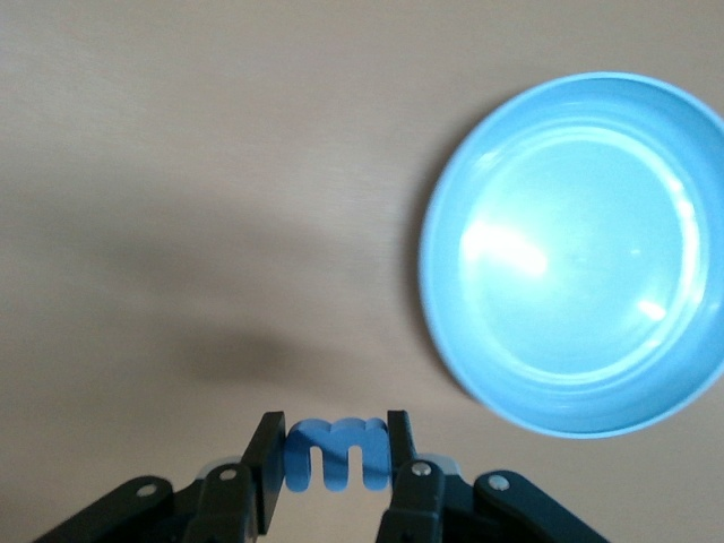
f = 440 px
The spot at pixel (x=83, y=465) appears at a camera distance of 23.8 cm.
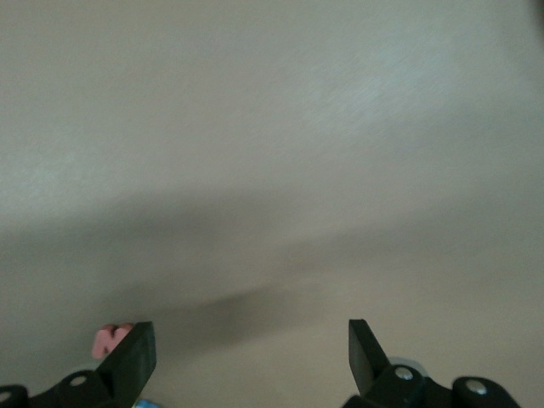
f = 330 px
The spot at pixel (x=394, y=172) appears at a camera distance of 24.7 cm.
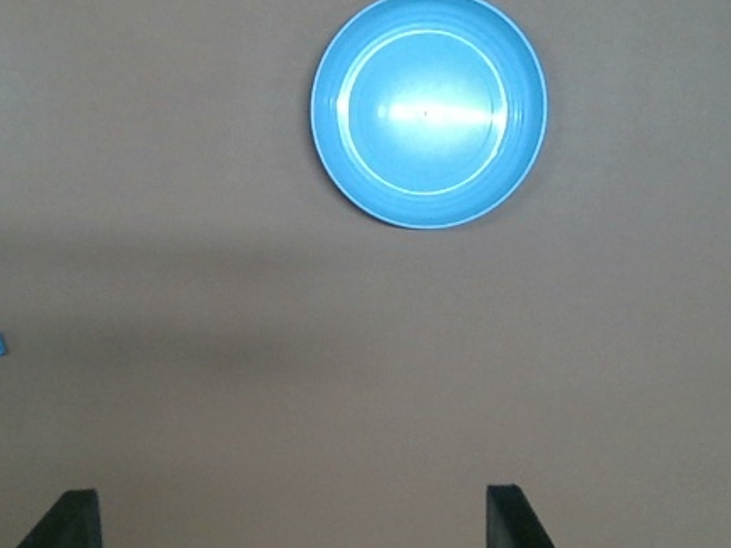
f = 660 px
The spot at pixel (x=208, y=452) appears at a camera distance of 61.0 cm.
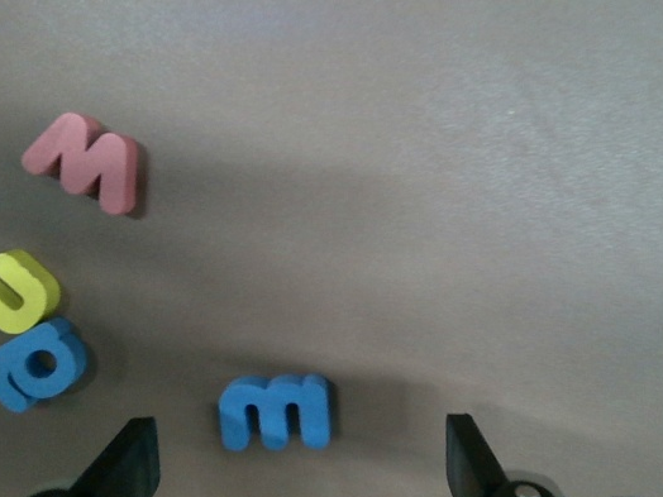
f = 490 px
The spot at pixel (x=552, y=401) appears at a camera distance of 16.5 cm.
